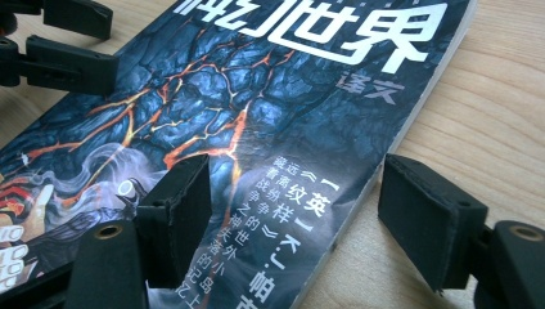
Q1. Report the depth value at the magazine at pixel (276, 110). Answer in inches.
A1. Depth: 5.0 inches.

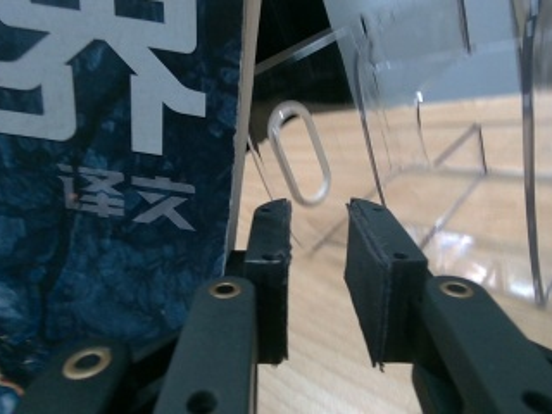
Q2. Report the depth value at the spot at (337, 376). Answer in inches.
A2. Depth: 7.9 inches.

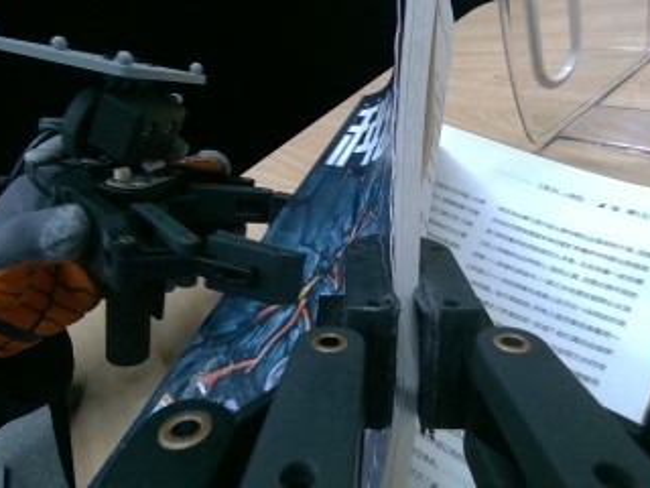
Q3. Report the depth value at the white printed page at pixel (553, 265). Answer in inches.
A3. Depth: 7.7 inches.

